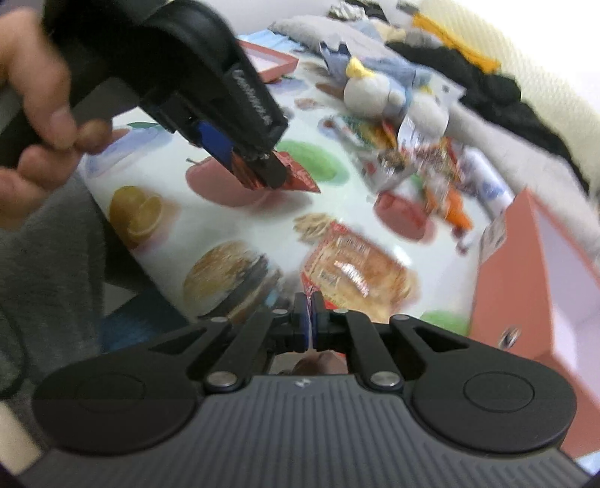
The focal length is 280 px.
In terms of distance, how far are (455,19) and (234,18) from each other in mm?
1443

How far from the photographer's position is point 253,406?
47 mm

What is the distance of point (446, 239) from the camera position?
1.187 feet

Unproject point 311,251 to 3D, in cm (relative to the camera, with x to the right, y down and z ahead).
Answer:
(0.7, 1.8, 27.1)

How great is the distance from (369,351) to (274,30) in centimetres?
106.3

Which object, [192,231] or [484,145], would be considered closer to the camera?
[192,231]

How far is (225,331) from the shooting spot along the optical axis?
0.084m

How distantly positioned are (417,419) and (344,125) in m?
0.463

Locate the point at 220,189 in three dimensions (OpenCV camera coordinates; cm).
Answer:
(-8.9, -4.6, 28.3)

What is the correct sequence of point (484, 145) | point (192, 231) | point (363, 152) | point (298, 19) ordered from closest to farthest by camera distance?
point (192, 231)
point (363, 152)
point (484, 145)
point (298, 19)

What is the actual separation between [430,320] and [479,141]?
49.9 cm

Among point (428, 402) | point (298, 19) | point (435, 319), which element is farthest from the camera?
point (298, 19)

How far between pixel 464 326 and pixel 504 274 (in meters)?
0.080

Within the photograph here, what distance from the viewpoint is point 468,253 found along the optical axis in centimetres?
36.1

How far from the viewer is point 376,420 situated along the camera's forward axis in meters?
0.043

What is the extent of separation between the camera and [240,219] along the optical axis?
0.878 ft

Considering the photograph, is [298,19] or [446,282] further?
[298,19]

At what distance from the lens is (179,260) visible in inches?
8.92

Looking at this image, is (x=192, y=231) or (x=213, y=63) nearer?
(x=213, y=63)

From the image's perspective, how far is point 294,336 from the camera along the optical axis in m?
0.097

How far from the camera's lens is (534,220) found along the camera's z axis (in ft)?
0.850

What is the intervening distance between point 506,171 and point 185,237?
0.671 m

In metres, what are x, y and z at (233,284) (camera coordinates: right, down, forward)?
(-0.059, 0.043, 0.224)
